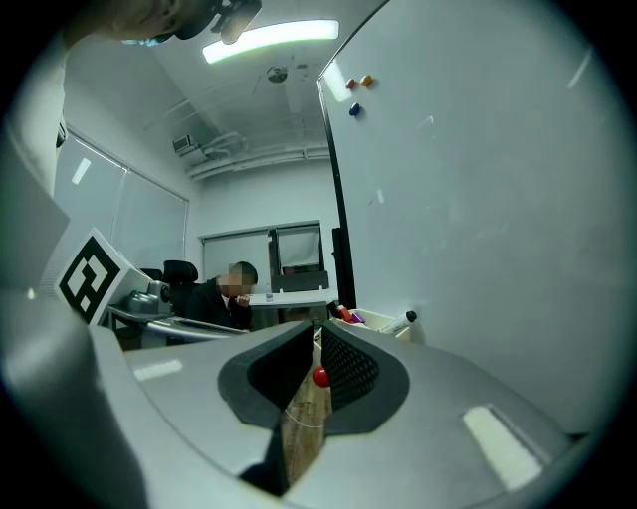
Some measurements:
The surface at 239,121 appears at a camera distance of 1.784 m.
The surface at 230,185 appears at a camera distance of 2.289 m.
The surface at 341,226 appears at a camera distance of 0.306 m.
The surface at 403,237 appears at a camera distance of 0.190 m.
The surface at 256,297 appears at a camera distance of 1.643 m.
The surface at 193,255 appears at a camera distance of 2.112 m.
